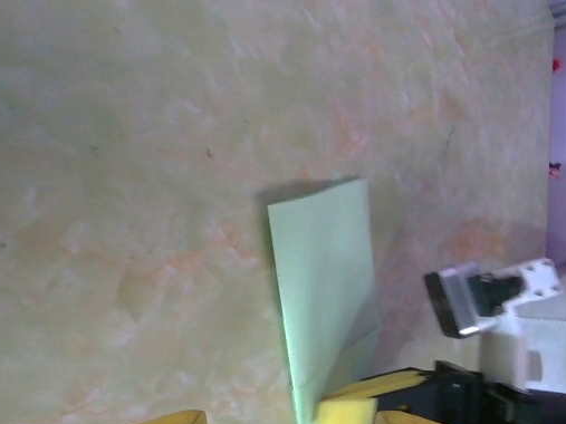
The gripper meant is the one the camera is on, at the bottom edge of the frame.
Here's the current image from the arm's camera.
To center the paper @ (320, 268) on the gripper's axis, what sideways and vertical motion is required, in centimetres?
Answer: right by 1.7cm / down by 5.5cm
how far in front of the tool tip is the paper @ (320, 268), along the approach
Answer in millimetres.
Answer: 159mm
